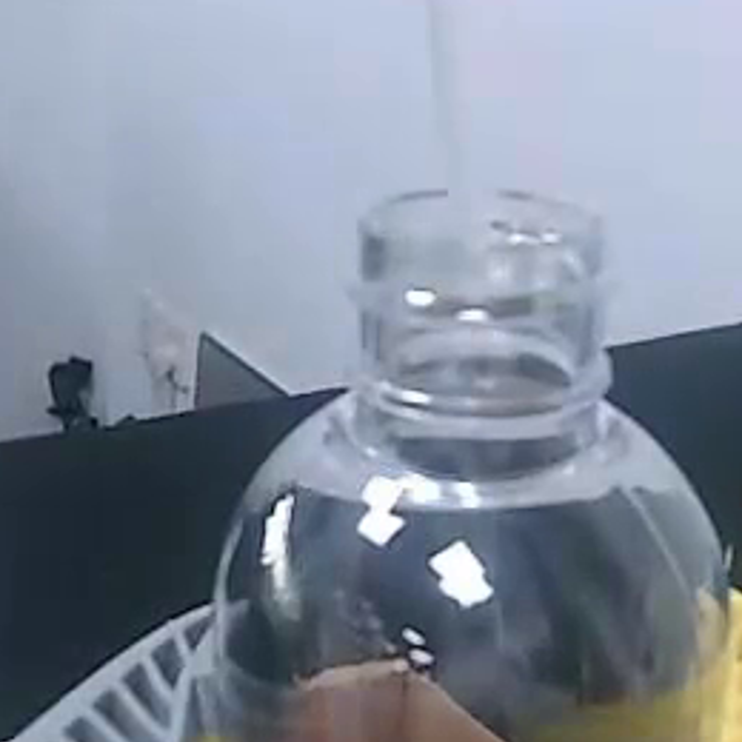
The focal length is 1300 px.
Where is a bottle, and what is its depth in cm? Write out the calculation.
Pixel: (460, 700)
Opposite edges: (219, 643), (724, 660)
Span in the image = √((724 − 219)² + (660 − 643)²) = 505 px
Physical span ≈ 4.2 cm
Distance = focal length × physical span ÷ span in the image = 1300 × 4.2 ÷ 505 = 10.8 cm
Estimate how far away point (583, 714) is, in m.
0.10
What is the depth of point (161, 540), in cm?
45.8
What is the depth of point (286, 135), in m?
1.30
